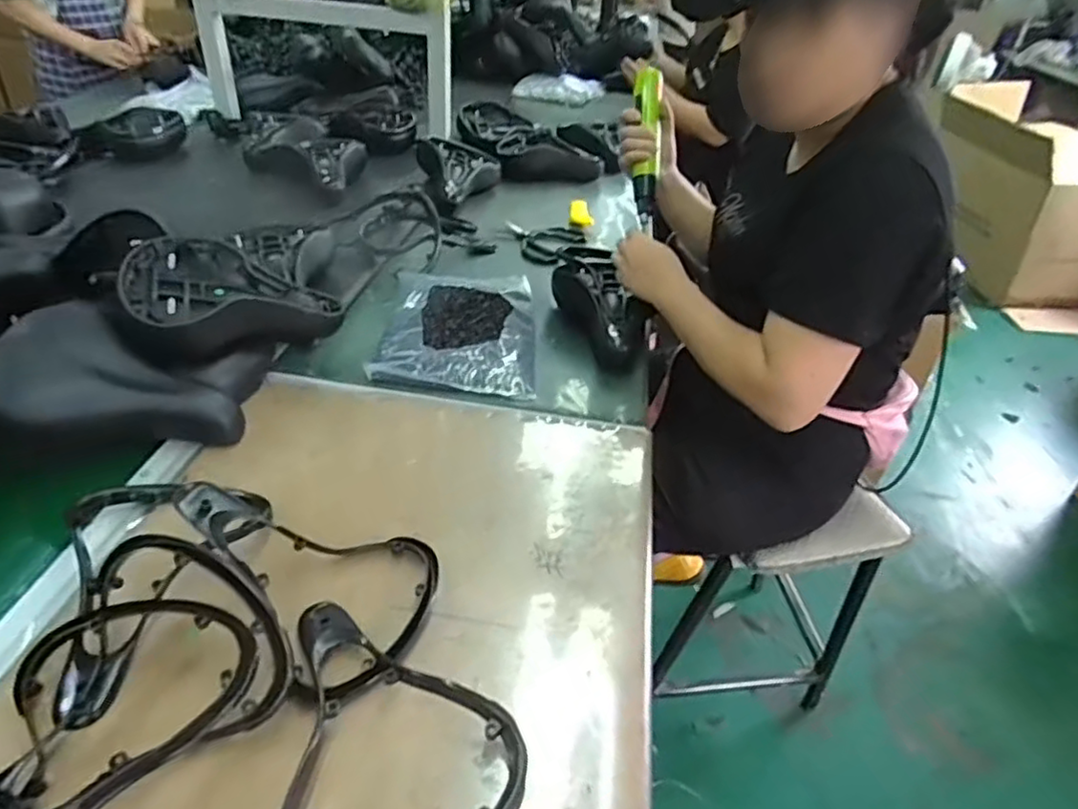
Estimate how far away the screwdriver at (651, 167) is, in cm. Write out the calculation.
Opposite edges: (648, 65), (646, 232)
Actual size across the line of sight ≈ 24.9 cm
Size in the image = √((648 - 646)² + (232 - 65)²) = 167 px
Focal length ≈ 670 px
Distance = focal length · actual size / size in the image = 670 · 24.9 / 167 = 99.9 cm
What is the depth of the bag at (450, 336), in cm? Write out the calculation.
Opposite edges: (364, 366), (535, 366)
Actual size across the line of sight ≈ 25.0 cm
Size in the image = 535 - 364 = 171 px
Distance = focal length · actual size / size in the image = 670 · 25.0 / 171 = 98.0 cm
